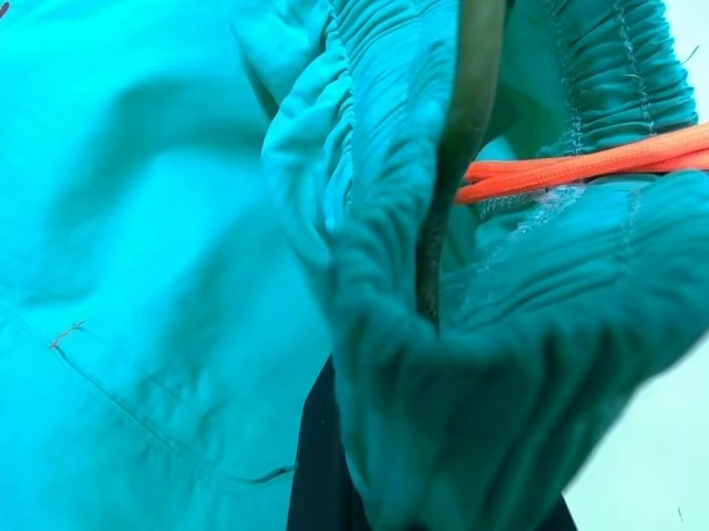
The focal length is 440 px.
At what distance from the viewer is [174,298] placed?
12.7cm

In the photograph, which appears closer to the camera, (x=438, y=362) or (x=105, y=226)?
(x=438, y=362)

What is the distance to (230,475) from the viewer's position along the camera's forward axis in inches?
4.92

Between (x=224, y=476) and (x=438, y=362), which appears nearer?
(x=438, y=362)

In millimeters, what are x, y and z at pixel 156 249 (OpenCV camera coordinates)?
(-58, -5, 130)

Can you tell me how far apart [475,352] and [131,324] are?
100mm

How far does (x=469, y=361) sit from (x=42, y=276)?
128 mm

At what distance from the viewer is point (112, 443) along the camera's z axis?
127mm

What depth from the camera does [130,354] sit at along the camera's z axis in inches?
4.99

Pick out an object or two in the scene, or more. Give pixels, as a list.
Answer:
- gathered waistband (388, 221)
- orange cord (577, 165)

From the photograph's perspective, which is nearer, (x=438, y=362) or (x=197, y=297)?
(x=438, y=362)

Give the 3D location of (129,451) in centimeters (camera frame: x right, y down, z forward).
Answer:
(-6.5, 5.5, 12.6)

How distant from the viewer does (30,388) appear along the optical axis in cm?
12.9

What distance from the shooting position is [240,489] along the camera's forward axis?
0.408 feet

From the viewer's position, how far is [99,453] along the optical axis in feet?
0.41

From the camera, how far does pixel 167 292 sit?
126 millimetres

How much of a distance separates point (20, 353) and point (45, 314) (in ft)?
0.05

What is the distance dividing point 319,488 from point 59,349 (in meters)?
0.11
